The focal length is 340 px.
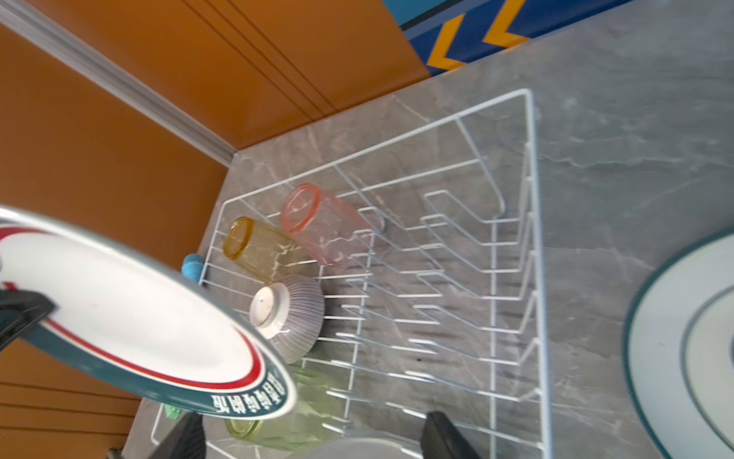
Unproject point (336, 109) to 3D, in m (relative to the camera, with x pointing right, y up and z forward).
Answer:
(-0.065, 0.223, 0.683)

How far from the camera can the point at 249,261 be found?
46.5 cm

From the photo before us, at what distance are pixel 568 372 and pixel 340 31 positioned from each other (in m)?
0.486

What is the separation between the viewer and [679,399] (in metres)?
0.235

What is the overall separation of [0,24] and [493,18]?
872 millimetres

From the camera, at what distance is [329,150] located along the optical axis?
619 millimetres

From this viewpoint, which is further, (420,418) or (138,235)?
(138,235)

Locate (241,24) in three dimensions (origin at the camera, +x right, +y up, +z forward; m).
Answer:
(-0.208, 0.313, 0.541)

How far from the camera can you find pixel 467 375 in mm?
336

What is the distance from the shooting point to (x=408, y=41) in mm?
514

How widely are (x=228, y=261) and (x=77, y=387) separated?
1.365 ft

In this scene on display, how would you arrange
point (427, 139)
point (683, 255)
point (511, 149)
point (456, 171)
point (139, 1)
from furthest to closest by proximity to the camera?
point (139, 1), point (427, 139), point (456, 171), point (511, 149), point (683, 255)

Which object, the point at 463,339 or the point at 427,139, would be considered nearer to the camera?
the point at 463,339

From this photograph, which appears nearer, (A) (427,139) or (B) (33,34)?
(A) (427,139)

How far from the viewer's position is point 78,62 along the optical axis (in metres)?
0.655

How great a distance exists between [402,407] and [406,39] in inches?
17.77

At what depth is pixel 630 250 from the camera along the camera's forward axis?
306mm

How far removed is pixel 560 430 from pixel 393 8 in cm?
47.3

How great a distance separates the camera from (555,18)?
1.463 ft

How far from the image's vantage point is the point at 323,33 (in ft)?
1.735

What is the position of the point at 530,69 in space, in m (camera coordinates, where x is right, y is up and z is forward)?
(0.185, 0.173, 0.431)

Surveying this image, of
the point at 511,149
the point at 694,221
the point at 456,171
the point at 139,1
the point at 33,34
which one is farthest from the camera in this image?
the point at 33,34

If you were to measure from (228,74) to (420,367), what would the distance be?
60.8 cm
